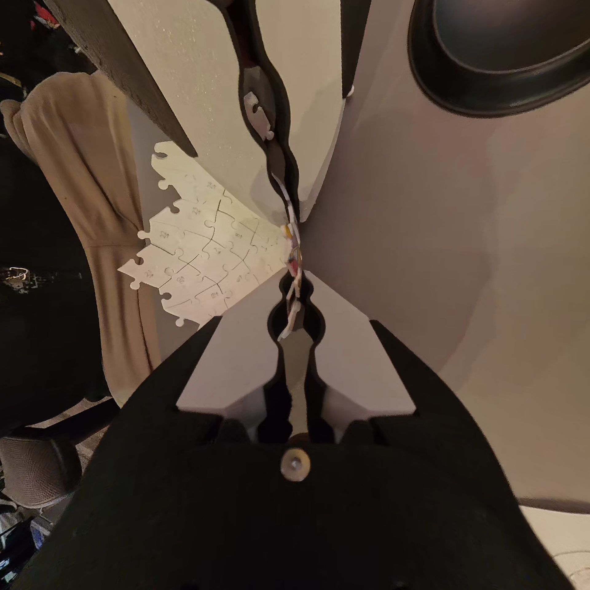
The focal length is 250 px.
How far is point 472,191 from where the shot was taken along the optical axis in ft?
0.401

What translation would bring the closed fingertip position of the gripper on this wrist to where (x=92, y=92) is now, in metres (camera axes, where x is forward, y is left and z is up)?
(0.145, 0.245, 0.229)

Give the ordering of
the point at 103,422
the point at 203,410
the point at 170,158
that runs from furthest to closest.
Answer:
the point at 103,422, the point at 170,158, the point at 203,410

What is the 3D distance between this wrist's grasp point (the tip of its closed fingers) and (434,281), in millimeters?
78

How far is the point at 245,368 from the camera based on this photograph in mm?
75

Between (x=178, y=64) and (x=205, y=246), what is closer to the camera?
(x=178, y=64)

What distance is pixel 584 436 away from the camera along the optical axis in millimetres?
115

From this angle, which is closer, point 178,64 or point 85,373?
point 178,64

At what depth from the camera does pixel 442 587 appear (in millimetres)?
36

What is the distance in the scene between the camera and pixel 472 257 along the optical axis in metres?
0.126

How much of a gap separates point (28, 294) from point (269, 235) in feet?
0.871

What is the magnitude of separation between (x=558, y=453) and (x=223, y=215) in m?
0.223

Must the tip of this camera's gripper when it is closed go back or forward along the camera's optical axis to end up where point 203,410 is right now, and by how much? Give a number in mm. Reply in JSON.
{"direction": "back", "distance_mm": 89}

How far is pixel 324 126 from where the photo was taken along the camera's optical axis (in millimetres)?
97

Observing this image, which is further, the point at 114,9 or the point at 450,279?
the point at 450,279

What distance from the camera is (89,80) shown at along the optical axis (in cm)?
30.2

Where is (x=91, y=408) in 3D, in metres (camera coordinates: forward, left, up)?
(0.427, 0.352, -0.195)

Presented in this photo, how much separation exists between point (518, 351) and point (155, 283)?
21.6 cm

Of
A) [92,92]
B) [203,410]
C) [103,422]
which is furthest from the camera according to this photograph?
[103,422]

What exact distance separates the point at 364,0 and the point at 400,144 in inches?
2.67

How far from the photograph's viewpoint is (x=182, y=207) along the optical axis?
166mm

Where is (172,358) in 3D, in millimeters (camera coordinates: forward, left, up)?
(77, 38, -20)

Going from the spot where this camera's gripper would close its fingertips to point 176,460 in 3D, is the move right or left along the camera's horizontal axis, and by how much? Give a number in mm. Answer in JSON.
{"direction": "left", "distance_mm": 24}

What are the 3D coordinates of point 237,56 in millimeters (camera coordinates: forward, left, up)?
(76, 18, 74)

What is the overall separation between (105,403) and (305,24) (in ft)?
1.884

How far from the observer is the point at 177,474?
0.157ft

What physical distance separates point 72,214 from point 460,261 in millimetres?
401
